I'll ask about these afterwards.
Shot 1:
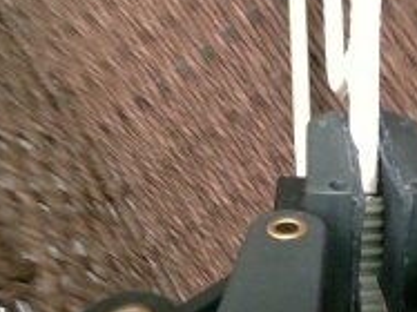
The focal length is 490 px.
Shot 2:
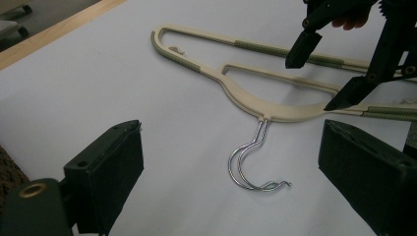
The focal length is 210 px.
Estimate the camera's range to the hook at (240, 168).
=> Somewhere near 8.2 in.
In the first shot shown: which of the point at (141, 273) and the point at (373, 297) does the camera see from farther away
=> Looks like the point at (141, 273).
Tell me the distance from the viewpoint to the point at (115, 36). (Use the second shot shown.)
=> 14.0 in from the camera.
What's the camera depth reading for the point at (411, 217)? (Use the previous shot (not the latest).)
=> 3.0 in.
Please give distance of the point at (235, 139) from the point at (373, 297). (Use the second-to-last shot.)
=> Roughly 4.6 in.
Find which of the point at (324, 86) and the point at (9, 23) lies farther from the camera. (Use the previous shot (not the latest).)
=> It would be the point at (9, 23).
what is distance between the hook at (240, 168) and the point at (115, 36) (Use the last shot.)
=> About 11.9 in.
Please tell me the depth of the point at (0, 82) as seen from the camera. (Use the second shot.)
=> I'd estimate 12.1 in.
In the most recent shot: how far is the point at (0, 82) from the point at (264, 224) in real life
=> About 15.6 in, straight-line.
